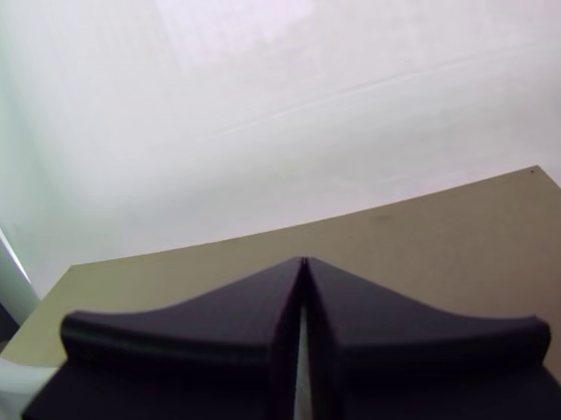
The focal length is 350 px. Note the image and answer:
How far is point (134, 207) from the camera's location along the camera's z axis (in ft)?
2.575

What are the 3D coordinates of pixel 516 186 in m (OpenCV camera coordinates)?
(0.395, -0.031, 0.492)

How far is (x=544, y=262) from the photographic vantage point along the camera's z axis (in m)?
0.347

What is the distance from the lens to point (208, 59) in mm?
578

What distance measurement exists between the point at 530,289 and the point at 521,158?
345 millimetres

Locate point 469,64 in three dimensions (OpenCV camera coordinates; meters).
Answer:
(0.322, -0.244, 0.496)

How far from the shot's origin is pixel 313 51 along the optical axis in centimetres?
54.1

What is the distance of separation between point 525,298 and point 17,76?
3.621ft

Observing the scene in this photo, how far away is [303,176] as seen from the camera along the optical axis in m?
0.661

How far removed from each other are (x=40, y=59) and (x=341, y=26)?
0.686 metres

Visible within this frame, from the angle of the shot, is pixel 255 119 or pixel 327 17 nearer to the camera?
pixel 327 17

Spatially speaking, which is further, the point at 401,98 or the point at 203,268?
the point at 203,268

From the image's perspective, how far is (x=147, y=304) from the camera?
62.7 centimetres

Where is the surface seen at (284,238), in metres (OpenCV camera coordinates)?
(0.007, 0.053, 0.651)

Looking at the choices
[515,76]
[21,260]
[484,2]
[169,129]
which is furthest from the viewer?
[21,260]

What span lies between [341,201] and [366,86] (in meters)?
0.229

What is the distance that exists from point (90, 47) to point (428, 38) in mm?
660

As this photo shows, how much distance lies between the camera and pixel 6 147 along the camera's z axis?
78.4 centimetres

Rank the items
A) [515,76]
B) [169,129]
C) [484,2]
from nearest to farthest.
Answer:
[484,2] → [515,76] → [169,129]

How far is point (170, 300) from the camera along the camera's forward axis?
61.0cm

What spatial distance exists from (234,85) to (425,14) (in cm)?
35.5

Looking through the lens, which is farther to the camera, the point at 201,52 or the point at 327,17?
the point at 201,52

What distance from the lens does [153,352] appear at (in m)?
0.040
